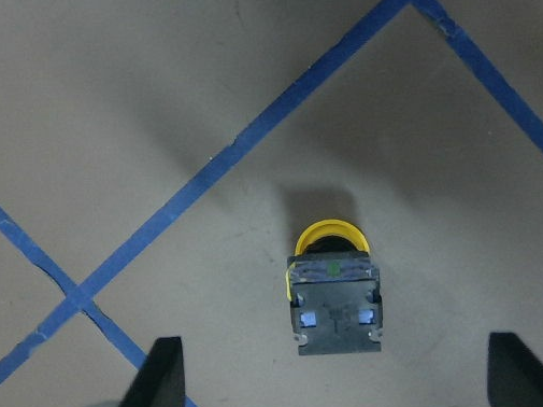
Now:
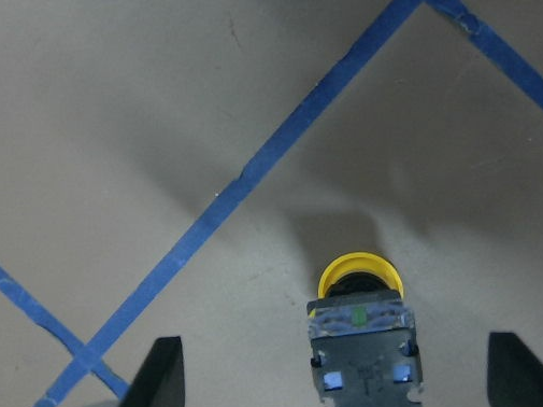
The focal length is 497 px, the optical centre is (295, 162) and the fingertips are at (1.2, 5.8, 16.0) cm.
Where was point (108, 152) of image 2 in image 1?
[112, 110]
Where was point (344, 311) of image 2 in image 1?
[320, 264]
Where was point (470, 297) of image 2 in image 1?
[426, 266]
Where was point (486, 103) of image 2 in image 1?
[455, 98]
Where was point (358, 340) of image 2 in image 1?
[332, 286]
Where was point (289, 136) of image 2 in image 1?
[281, 111]
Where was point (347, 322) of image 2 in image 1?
[323, 273]
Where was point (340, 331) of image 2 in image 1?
[317, 278]
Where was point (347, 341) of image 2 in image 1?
[323, 287]
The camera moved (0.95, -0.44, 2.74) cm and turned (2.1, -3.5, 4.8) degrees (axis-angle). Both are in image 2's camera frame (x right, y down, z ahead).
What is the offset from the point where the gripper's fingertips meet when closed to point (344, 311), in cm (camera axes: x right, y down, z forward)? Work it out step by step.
Match in image 1: (320, 264)
Lens distortion: small
Corrected for the turn = (320, 264) rotated by (-2.1, 3.5, -4.8) degrees = (360, 280)
Disparity in y = 280 − 311 = -31 px
Pixels from centre = 280 − 162 = 118 px
Depth = (focal length × move down − pixels from centre × move ahead) ÷ disparity = (497 × (-0.44) − 118 × 2.74) ÷ (-31) = (-218.68 − 323.32) ÷ (-31) = -542 ÷ (-31) = 17.5 cm
Right of the camera = (x − centre x) × depth ÷ focal length = (344 − 295) × 17.5 ÷ 497 = 1.7 cm
Down from the camera = (y − centre y) × depth ÷ focal length = (311 − 162) × 17.5 ÷ 497 = 5.2 cm
Offset = (right, down, depth) − fingertips = (1.7, 5.2, 17.5) − (1.2, 5.8, 16.0) = (0.5, -0.6, 1.5) cm
Is that point where the fingertips would close? no
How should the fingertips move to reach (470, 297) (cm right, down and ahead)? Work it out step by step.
Match in image 1: (426, 266)
Lens distortion: small
Corrected for the turn = (426, 266) rotated by (-2.1, 3.5, -4.8) degrees = (470, 274)
Disparity in y = 274 − 297 = -23 px
Pixels from centre = 274 − 162 = 112 px
Depth = (focal length × move down − pixels from centre × move ahead) ÷ disparity = (497 × (-0.44) − 112 × 2.74) ÷ (-23) = (-218.68 − 306.88) ÷ (-23) = -525.56 ÷ (-23) = 22.9 cm
Right of the camera = (x − centre x) × depth ÷ focal length = (470 − 295) × 22.9 ÷ 497 = 8.1 cm
Down from the camera = (y − centre y) × depth ÷ focal length = (297 − 162) × 22.9 ÷ 497 = 6.2 cm
Offset = (right, down, depth) − fingertips = (8.1, 6.2, 22.9) − (1.2, 5.8, 16.0) = (6.9, 0.4, 6.9) cm
Is that point where the fingertips would close? no
